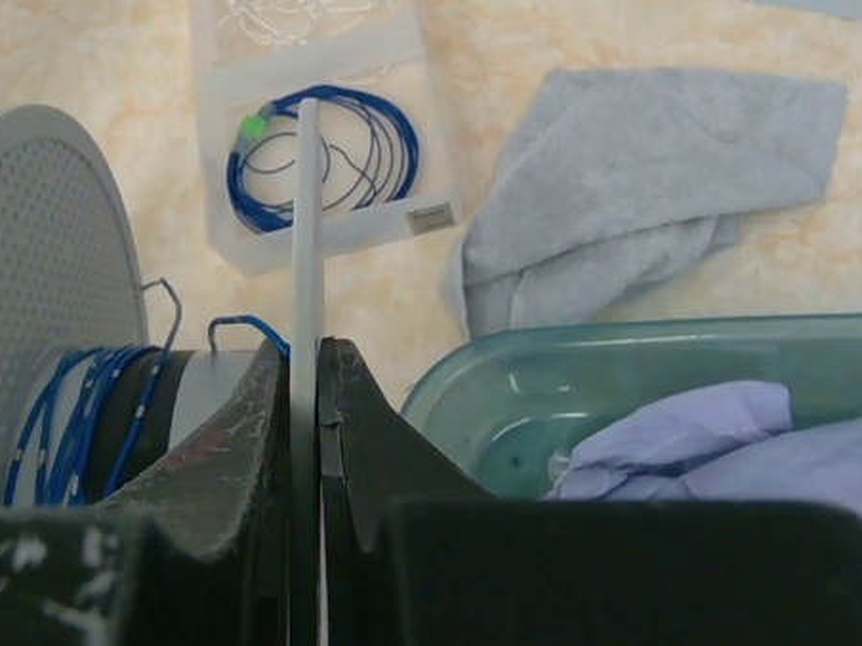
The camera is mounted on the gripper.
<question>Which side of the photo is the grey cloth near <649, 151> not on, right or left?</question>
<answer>left</answer>
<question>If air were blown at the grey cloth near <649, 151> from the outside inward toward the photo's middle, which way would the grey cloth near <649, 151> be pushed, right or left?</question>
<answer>left</answer>
